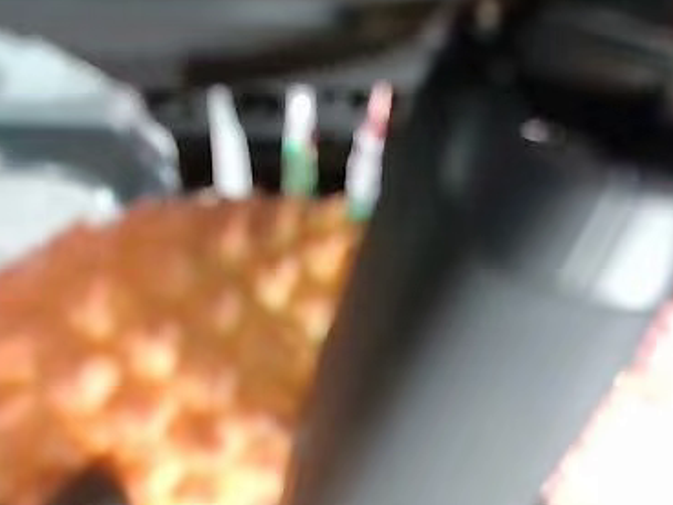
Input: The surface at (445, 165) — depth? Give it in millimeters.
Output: 55 mm
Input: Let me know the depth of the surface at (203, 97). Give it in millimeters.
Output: 133 mm
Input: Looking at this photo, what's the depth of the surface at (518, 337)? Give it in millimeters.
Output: 58 mm
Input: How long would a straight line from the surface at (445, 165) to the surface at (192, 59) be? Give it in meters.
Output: 0.035 m
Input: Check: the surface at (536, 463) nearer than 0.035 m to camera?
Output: No
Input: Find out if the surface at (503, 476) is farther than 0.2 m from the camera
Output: No
